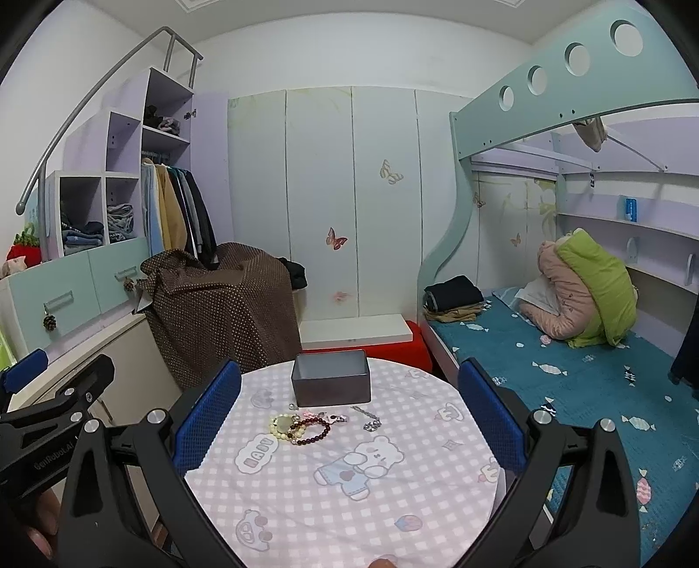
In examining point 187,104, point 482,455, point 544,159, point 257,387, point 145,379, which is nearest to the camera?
point 482,455

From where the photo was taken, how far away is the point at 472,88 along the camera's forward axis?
1322 millimetres

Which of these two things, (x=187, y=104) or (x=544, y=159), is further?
(x=544, y=159)

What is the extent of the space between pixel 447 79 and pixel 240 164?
1448mm

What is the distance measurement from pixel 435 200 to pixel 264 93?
126.6 centimetres

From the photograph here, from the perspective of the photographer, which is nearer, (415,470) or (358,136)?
(415,470)

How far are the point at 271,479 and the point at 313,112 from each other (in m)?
1.687

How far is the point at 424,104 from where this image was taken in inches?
53.53

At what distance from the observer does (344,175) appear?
1480 mm

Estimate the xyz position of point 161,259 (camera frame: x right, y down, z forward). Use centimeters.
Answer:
(-81.4, -10.8, 96.5)

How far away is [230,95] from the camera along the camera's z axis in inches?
50.78

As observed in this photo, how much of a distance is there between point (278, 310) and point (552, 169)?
2.035 metres

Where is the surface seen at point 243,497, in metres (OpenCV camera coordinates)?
(-0.147, 0.298, 0.268)

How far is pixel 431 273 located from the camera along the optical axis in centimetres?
162.0

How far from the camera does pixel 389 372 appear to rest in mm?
571

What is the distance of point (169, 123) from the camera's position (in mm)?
1061

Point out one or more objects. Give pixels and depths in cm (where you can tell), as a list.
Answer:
- silver chain (368, 419)
- pale bead bracelet (283, 426)
- round tabletop (349, 503): 26.9 cm
- open grey box (330, 385): 46.3 cm
- dark red bead bracelet (313, 430)
- brown dotted cloth (223, 306): 85.3 cm

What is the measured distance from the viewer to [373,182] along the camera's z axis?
1496mm
